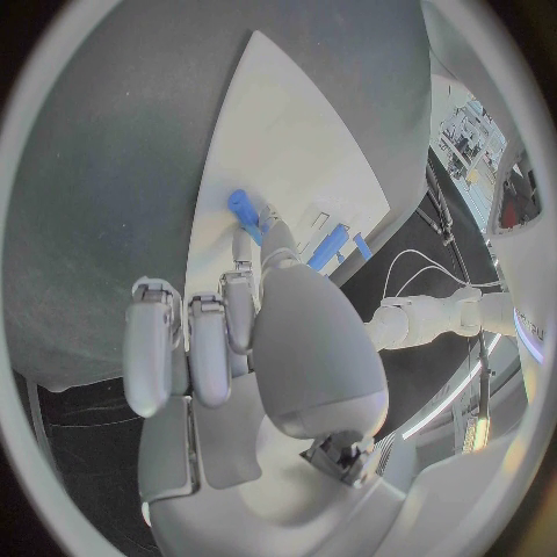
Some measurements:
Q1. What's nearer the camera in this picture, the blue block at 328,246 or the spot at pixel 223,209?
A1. the spot at pixel 223,209

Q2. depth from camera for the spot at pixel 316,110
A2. about 7.9 centimetres

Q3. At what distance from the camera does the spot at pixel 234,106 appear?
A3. about 6.1 centimetres

